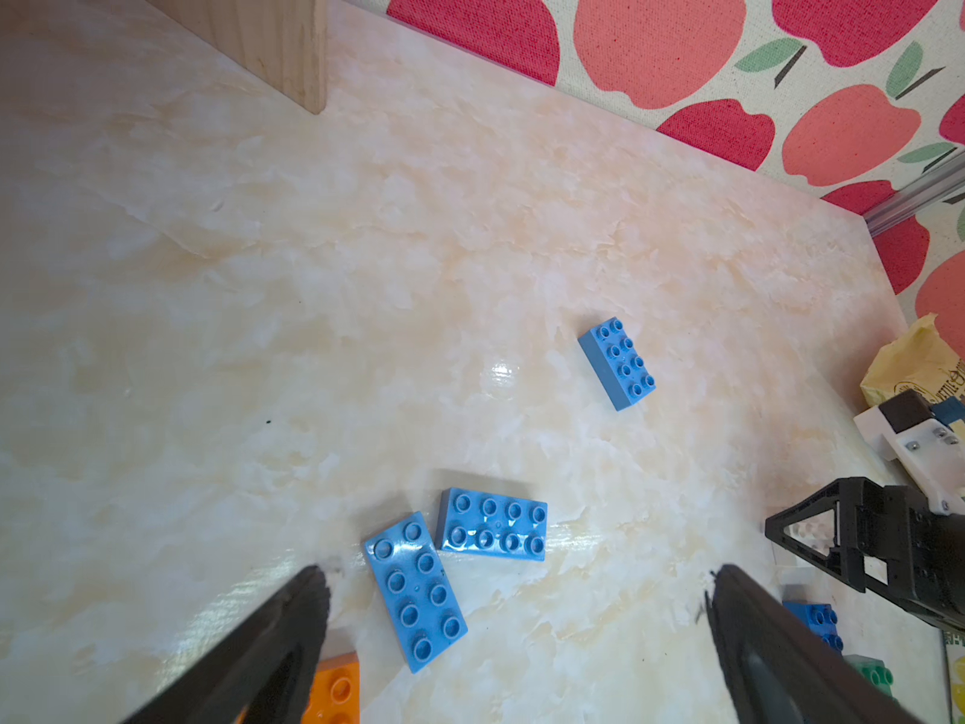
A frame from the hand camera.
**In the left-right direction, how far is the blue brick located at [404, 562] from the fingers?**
left by 6.3 centimetres

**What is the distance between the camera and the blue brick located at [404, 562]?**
21.2 centimetres

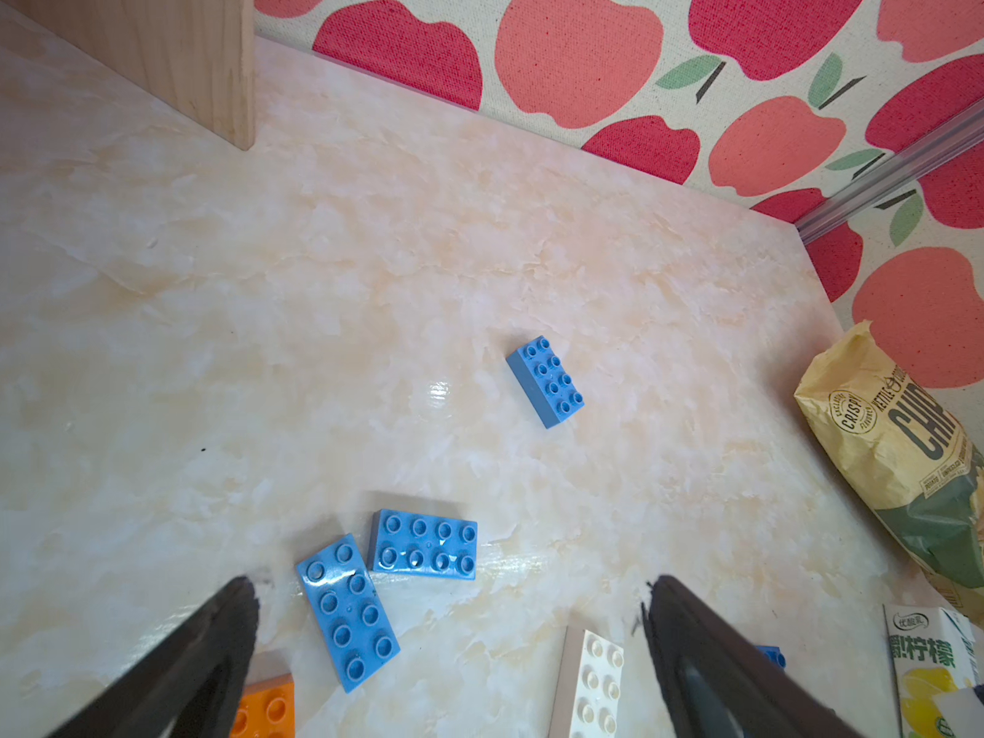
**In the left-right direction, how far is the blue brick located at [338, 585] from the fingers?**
left by 6.3 centimetres

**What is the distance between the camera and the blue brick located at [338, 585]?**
22.1 centimetres

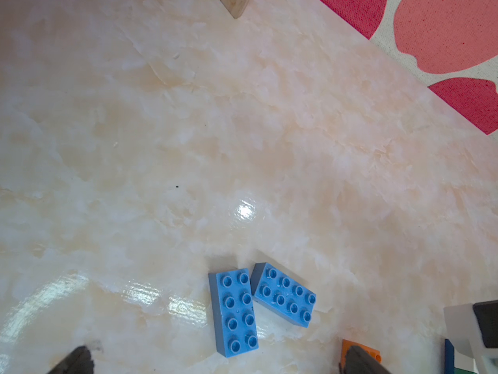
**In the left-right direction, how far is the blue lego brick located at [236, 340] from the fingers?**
right by 1.3 centimetres

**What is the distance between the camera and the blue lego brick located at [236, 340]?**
21.8 centimetres

